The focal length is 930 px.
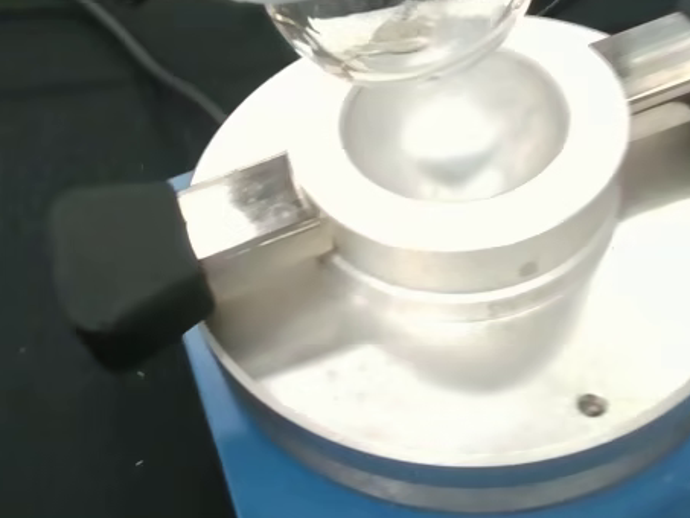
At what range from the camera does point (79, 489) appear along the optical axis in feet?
0.979

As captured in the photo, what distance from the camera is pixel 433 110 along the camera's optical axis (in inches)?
9.07

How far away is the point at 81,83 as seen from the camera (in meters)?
0.419

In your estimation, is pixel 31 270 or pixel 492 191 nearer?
pixel 492 191

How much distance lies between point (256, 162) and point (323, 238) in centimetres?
2.6

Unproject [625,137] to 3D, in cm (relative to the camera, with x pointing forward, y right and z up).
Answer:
(20.3, 6.1, 2.6)

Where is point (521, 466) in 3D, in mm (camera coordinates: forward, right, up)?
(192, 36, -42)

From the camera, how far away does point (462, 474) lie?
0.196 metres

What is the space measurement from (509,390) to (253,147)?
0.311ft

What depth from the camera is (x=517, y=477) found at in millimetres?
197

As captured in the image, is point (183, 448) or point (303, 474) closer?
point (303, 474)

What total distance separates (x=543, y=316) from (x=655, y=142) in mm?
60

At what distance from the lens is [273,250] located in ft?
0.682

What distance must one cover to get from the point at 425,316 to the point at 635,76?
0.247ft

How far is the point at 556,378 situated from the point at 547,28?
8.5cm

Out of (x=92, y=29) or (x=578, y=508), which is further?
(x=92, y=29)

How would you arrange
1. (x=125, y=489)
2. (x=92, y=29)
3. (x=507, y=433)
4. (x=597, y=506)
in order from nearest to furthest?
(x=507, y=433) < (x=597, y=506) < (x=125, y=489) < (x=92, y=29)

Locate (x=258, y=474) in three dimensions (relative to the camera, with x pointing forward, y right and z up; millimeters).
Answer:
(232, -21, -53)

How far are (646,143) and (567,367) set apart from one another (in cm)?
6.8

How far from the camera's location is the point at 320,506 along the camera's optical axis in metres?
0.224

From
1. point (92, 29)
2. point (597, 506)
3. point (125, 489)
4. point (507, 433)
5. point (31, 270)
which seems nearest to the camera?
point (507, 433)

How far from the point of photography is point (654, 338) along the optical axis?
20.4cm

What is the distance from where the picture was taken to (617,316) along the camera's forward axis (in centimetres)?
20.9
